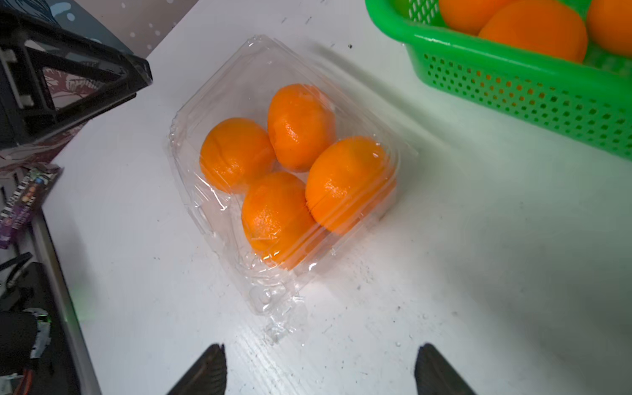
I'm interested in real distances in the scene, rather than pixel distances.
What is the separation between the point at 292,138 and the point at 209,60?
0.275 m

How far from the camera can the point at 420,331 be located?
218 millimetres

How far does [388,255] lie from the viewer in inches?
9.66

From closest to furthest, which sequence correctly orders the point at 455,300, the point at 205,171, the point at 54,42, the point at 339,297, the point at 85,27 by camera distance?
the point at 54,42, the point at 455,300, the point at 339,297, the point at 205,171, the point at 85,27

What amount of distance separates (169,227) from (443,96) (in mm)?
333

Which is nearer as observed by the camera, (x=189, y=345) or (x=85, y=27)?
(x=189, y=345)

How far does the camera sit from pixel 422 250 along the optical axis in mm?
237

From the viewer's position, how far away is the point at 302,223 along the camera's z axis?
0.222 meters

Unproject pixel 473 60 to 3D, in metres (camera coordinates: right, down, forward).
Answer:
(0.103, -0.084, 0.184)

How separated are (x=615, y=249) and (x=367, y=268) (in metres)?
0.174

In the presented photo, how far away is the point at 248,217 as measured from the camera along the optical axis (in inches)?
9.06

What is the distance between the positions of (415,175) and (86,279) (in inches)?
16.13

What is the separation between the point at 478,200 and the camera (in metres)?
0.235

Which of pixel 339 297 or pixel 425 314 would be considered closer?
pixel 425 314

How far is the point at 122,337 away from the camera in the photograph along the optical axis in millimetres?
313

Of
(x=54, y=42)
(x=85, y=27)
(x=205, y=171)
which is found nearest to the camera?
(x=54, y=42)

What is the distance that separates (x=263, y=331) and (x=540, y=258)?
232mm

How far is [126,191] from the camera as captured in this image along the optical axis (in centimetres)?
39.1

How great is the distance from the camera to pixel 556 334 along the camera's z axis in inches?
7.49

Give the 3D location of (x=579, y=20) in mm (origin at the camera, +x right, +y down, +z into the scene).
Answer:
(189, -118, 199)

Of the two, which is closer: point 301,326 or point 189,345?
point 301,326

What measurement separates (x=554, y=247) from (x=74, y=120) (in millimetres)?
332

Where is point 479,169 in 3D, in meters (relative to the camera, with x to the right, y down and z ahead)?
(0.142, -0.023, 0.243)
